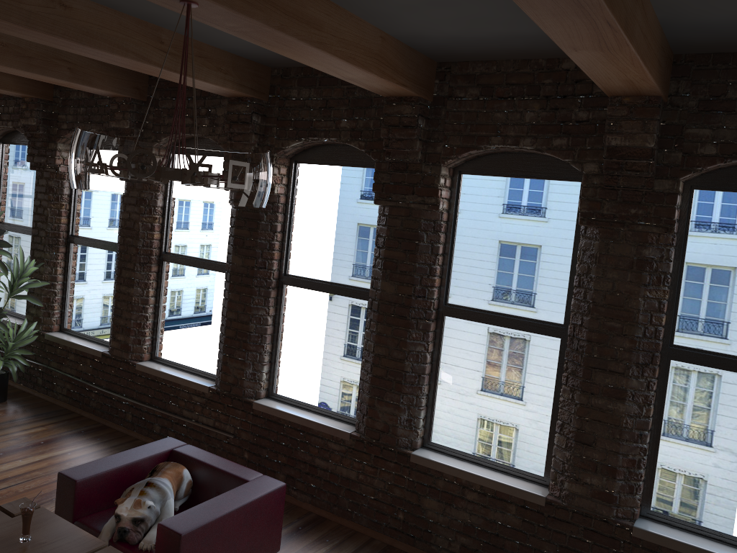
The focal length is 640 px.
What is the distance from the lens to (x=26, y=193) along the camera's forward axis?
287 inches

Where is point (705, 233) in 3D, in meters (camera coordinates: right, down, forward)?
(1.95, -0.08, 3.69)

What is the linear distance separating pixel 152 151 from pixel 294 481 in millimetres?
3497

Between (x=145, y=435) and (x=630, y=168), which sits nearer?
(x=630, y=168)

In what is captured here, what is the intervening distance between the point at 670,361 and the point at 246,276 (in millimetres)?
3210

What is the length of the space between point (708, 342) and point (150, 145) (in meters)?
3.21

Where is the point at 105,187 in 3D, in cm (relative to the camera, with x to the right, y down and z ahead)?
(-96, -22, 232)

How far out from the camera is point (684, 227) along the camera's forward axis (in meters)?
3.71

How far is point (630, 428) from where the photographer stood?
3.74 meters

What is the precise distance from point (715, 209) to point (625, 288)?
2.21 ft

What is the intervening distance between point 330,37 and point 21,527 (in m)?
2.97

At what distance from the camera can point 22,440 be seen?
5644 mm

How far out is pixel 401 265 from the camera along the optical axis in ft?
14.8

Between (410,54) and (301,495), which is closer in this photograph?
(410,54)

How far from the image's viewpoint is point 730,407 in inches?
142

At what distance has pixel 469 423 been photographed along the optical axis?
14.5 feet

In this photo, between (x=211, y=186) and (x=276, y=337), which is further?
(x=276, y=337)

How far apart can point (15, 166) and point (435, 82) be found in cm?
550

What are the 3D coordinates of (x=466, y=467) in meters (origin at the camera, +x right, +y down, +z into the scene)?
(0.66, 1.49, 4.31)

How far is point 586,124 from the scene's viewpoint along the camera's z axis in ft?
12.5

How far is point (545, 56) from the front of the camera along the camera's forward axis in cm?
390

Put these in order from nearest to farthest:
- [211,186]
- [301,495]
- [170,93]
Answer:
[211,186] < [301,495] < [170,93]

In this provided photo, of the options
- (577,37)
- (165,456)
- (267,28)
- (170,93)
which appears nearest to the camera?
(577,37)
